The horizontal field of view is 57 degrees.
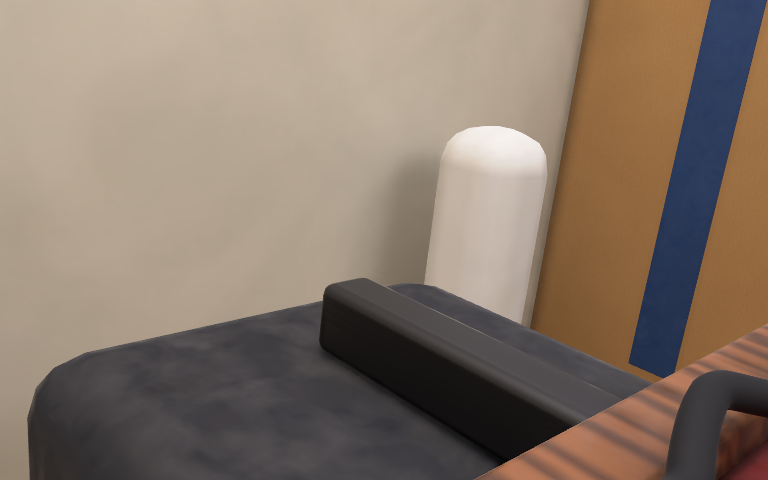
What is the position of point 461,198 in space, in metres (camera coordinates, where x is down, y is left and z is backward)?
(-0.080, -0.149, -1.365)

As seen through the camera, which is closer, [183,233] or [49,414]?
[49,414]

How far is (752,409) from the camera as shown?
28.8cm

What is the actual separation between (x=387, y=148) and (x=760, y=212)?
2.767 ft

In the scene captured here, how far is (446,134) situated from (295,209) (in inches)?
16.75

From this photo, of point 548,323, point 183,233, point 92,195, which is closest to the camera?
point 92,195

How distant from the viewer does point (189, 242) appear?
121.8 centimetres

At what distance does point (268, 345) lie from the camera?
1.922 feet

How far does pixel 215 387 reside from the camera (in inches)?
20.11

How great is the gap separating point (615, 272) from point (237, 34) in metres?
1.16

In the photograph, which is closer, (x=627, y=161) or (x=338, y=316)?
(x=338, y=316)

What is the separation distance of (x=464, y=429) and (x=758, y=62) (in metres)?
1.41

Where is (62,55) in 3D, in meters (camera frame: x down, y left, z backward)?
(-0.258, 0.450, -0.995)

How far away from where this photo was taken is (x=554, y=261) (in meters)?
1.98

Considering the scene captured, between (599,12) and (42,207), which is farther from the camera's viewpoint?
(599,12)

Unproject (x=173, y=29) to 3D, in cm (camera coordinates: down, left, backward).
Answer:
(-32.4, 32.4, -109.3)

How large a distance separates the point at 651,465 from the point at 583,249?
169.5 centimetres

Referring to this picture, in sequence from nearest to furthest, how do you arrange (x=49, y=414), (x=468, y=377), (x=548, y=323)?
1. (x=468, y=377)
2. (x=49, y=414)
3. (x=548, y=323)

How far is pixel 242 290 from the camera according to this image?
4.343ft

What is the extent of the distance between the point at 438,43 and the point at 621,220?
696mm

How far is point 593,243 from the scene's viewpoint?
6.194 ft

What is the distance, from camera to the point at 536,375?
1.478 feet

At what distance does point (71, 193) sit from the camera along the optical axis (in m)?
1.06
